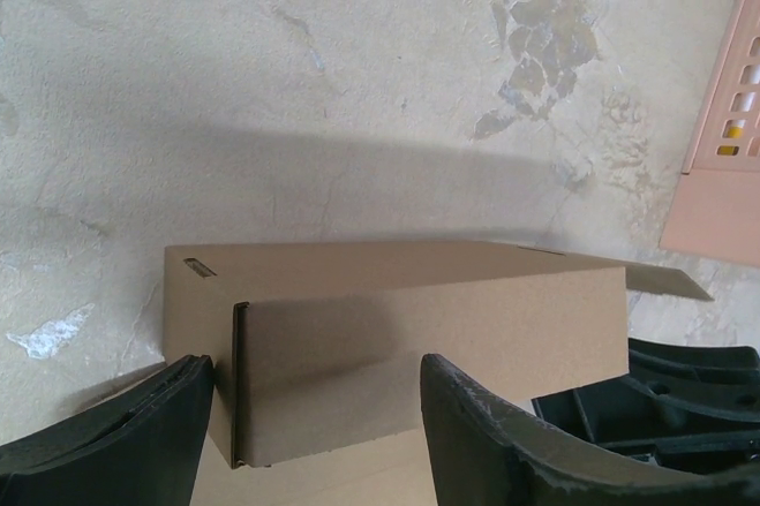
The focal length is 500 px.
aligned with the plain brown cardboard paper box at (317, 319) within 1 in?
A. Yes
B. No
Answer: A.
